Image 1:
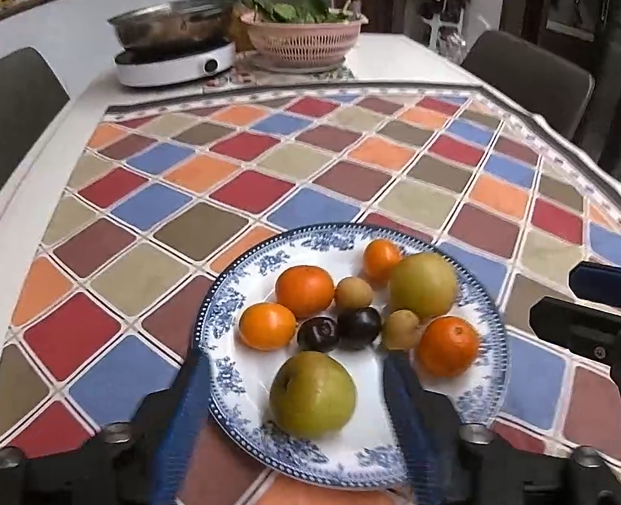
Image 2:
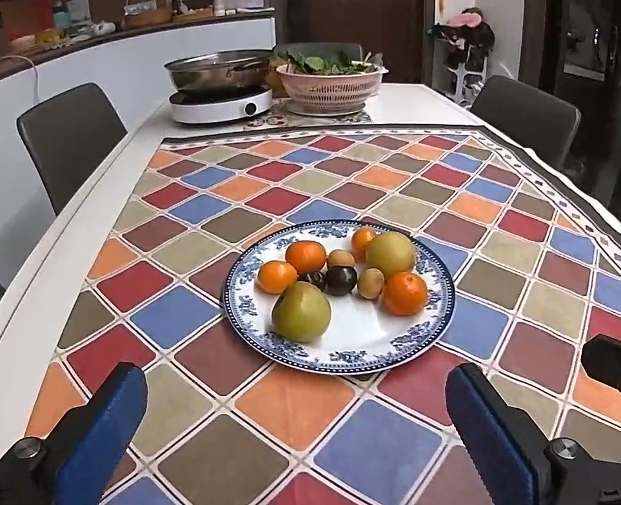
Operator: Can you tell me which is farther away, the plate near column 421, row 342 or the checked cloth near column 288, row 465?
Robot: the plate
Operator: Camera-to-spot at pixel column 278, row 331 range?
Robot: roughly 0.312 m
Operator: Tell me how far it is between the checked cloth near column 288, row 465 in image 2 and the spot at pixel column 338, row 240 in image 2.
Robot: roughly 0.260 m
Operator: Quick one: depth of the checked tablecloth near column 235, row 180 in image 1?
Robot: roughly 0.418 m
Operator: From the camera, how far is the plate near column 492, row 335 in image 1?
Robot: roughly 0.256 m
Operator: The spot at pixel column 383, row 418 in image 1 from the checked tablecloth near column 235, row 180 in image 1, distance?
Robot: roughly 0.292 m
